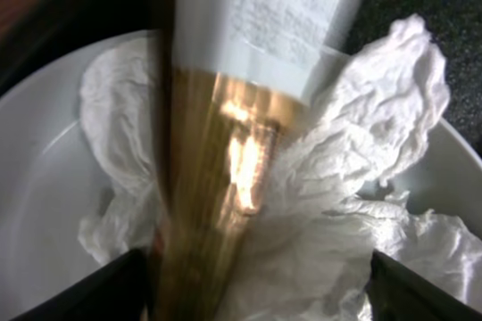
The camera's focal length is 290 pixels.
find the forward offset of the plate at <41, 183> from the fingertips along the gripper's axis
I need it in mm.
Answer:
12 mm
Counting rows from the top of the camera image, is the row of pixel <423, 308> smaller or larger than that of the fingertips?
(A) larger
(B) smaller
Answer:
(A) larger
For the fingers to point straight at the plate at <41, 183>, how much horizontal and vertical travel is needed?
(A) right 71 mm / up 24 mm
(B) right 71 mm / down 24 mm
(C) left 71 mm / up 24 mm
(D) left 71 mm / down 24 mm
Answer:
(C) left 71 mm / up 24 mm
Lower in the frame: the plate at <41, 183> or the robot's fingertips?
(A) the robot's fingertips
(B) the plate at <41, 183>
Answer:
(A) the robot's fingertips
